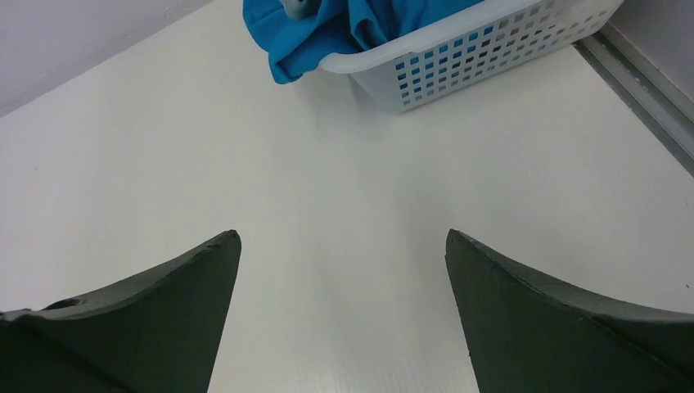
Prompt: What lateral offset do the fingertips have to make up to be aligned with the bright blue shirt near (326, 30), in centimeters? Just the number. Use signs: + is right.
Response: -1.0

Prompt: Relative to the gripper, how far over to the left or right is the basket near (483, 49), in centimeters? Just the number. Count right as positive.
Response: 10.1

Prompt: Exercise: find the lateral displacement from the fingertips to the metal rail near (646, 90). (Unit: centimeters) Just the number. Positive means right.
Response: 22.4

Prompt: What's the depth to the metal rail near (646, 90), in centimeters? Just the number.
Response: 25.8

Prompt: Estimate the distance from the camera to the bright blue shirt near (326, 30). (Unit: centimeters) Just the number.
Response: 22.1

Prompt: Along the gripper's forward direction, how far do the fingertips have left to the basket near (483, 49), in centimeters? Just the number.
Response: 16.3

